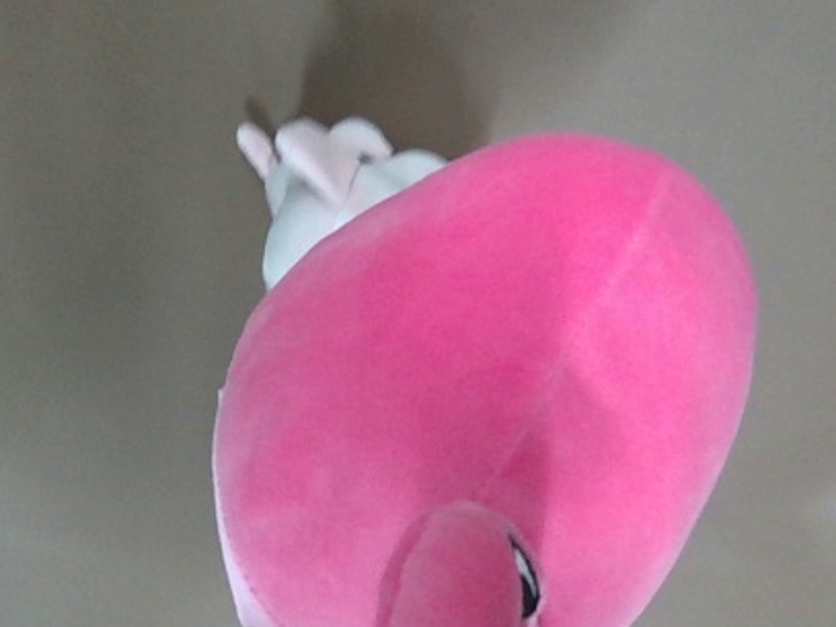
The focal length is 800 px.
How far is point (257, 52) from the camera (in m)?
0.48
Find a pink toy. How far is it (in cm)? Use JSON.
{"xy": [487, 391], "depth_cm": 18.1}
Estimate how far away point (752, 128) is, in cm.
48.8
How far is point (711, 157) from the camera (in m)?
0.50
